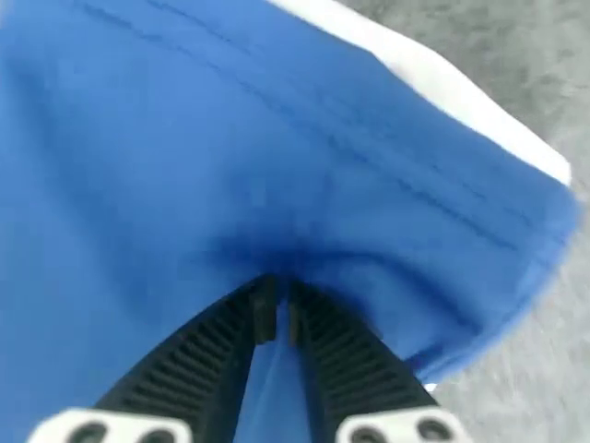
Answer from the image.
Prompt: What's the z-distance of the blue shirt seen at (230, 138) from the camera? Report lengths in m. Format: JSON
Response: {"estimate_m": 0.12}

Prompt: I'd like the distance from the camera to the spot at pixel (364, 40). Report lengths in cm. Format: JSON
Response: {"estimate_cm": 12}

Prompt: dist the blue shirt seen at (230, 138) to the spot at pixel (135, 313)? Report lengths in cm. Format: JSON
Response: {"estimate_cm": 7}

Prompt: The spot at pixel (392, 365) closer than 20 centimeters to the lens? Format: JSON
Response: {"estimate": true}

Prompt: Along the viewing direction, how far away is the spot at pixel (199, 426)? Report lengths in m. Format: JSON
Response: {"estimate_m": 0.08}

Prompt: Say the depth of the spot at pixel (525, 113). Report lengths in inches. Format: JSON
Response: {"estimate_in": 6}

